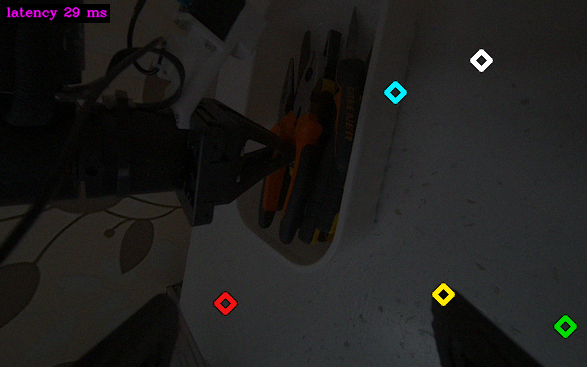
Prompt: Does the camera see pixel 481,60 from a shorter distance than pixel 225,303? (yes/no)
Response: Yes

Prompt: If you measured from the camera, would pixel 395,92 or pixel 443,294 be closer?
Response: Pixel 443,294 is the nearer one.

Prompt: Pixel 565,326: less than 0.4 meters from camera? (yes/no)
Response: Yes

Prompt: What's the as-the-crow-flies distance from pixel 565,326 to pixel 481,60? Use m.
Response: approx 0.157 meters

